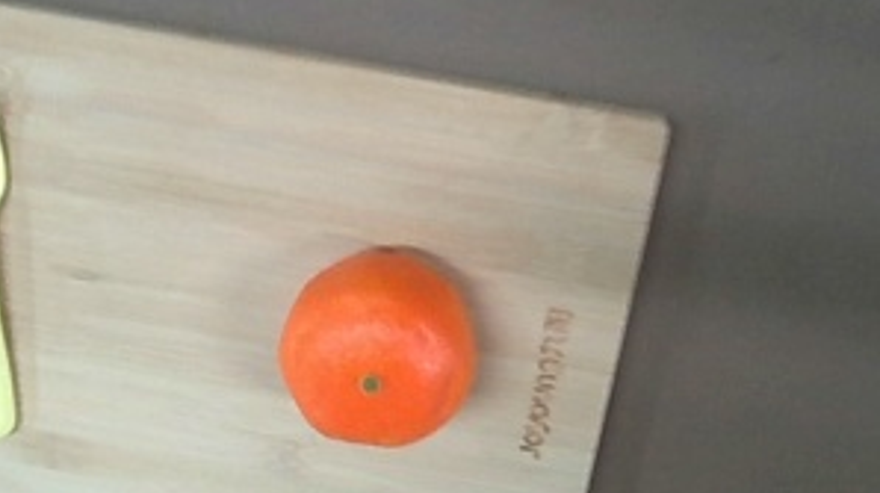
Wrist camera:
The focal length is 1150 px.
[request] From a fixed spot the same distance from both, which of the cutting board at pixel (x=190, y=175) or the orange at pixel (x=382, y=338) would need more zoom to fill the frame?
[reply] The orange.
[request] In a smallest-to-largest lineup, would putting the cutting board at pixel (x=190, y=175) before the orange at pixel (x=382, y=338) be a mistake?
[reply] Yes.
